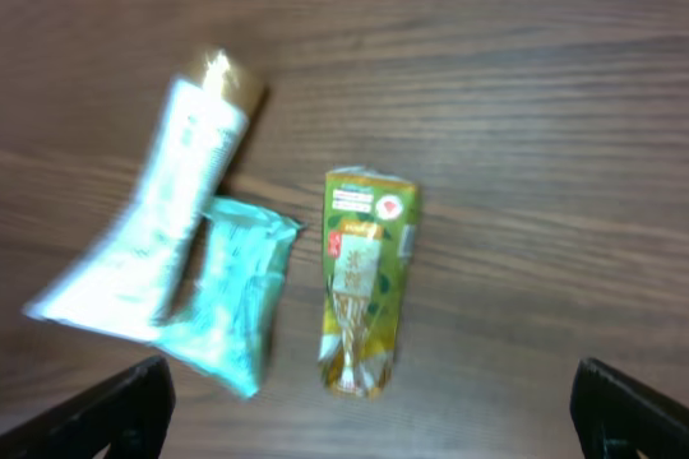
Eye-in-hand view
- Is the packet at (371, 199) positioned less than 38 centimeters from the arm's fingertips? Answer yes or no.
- Yes.
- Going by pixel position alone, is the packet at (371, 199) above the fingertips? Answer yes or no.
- Yes.
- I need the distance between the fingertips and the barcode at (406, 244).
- 15.9 centimeters.
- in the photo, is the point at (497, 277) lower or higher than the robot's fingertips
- Higher.
